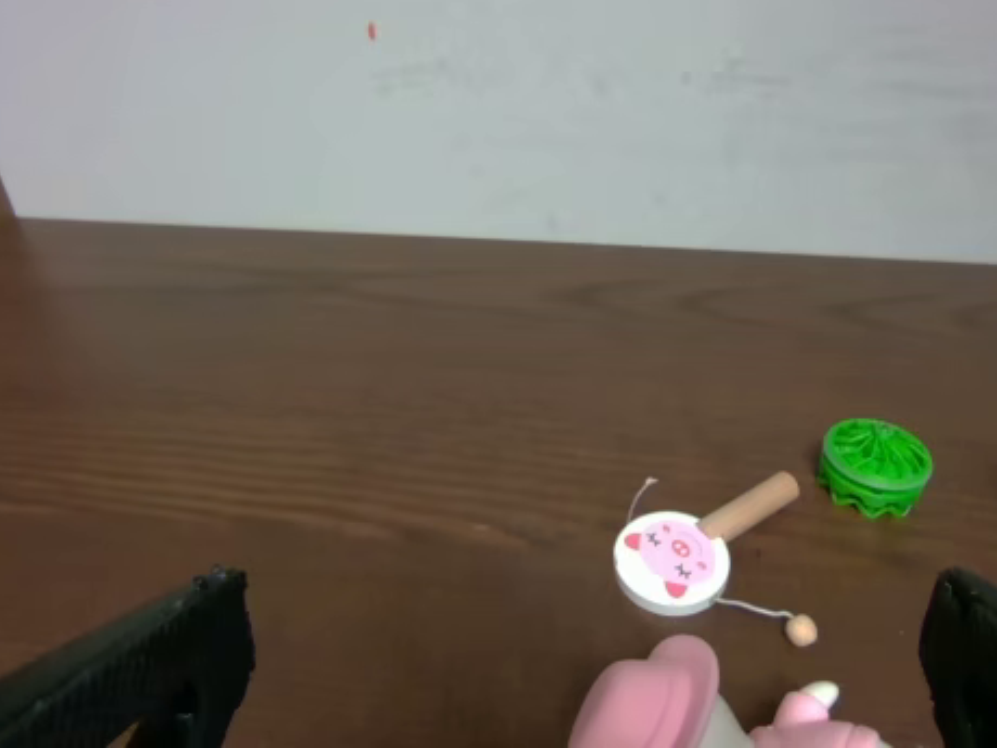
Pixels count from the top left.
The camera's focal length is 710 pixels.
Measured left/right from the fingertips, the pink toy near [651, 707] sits 2 cm right.
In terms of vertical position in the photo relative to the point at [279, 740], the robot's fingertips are further up.
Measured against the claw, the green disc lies right.
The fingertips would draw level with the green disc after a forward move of 21 cm.
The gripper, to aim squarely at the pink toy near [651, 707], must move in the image down.
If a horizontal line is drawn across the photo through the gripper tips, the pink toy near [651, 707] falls below it.
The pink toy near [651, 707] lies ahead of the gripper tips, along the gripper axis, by 7 cm.
